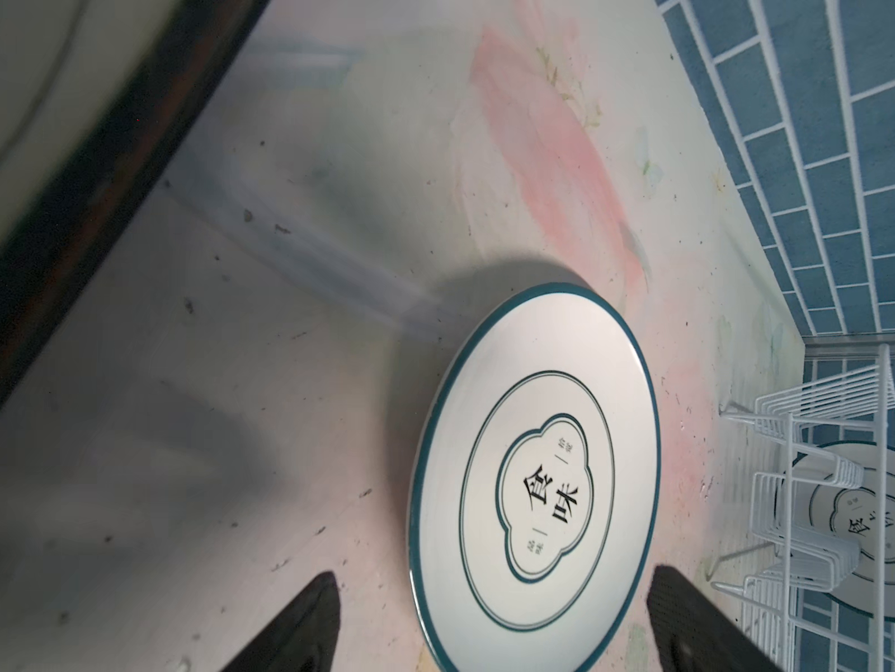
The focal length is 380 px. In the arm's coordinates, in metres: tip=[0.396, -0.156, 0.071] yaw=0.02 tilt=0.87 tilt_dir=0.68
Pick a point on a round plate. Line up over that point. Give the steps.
Round plate: pixel (532, 502)
Where the gripper would land: (404, 536)
Error right in the image ≈ 0.082 m
Error up in the image ≈ -0.011 m (as if seen from straight overhead; perspective puts the point's pixel above the landing spot)
Image right, in the arm's axes = (cos(yaw), sin(yaw)) = (cos(0.02), sin(0.02)) = (1.000, 0.020)
Image up, in the arm's axes = (-sin(yaw), cos(yaw)) = (-0.020, 1.000)
Move = error right · image right + error up · image up = 0.082 · (1.000, 0.020) + (-0.011) · (-0.020, 1.000) = (0.082, -0.009) m
Target = tip + move = (0.396, -0.156) + (0.082, -0.009) = (0.478, -0.165) m
Length of the move = √(0.082² + (-0.009)²) = 0.082 m
Lined up to begin with (within 0.02 m)? 0.082 ≥ 0.02, so no
